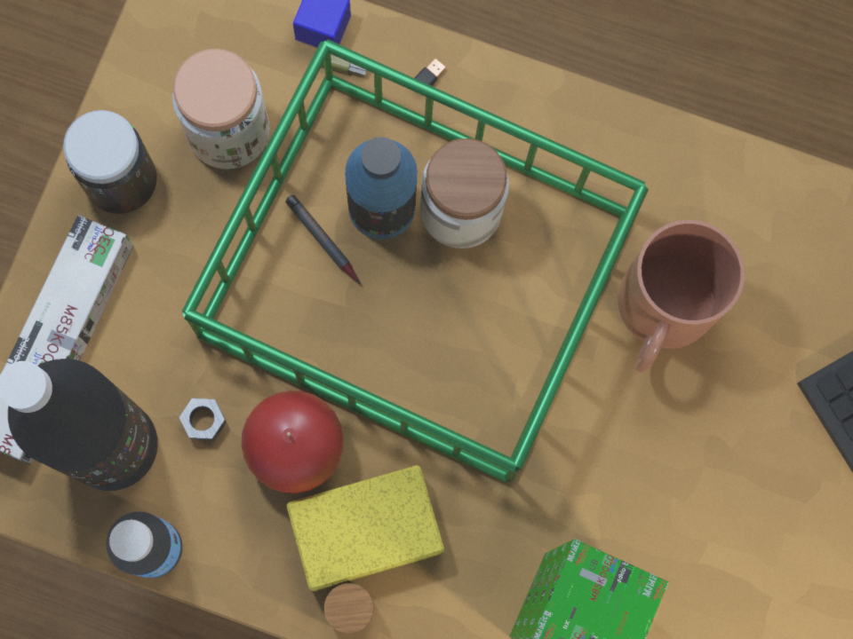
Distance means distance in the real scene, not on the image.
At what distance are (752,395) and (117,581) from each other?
3.635 feet

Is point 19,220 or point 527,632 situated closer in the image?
point 527,632

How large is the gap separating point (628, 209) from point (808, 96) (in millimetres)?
1144

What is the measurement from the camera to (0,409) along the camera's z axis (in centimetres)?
117.0

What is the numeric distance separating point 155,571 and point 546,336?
14.69 inches

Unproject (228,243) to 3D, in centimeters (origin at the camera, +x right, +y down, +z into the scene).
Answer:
(-15.6, -6.0, 115.5)

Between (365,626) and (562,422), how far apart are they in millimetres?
236

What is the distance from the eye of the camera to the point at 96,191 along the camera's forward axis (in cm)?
117.9

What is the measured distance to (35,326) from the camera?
1185 mm

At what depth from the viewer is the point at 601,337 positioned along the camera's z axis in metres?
1.234

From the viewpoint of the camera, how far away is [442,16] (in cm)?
221.7

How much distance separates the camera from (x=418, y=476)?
3.845 feet

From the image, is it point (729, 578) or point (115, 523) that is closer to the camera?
point (115, 523)

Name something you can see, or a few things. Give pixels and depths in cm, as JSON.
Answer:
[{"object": "box", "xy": [588, 597], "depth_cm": 99.5}, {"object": "mug", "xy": [681, 286], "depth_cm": 124.1}]

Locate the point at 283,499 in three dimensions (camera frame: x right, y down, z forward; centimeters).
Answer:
(-11.8, 14.7, 119.9)

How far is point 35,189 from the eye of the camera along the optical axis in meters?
2.145

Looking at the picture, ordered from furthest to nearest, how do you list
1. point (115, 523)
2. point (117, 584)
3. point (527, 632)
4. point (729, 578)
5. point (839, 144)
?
point (839, 144) > point (117, 584) > point (729, 578) > point (115, 523) > point (527, 632)

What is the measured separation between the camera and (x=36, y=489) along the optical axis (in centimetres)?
119.6
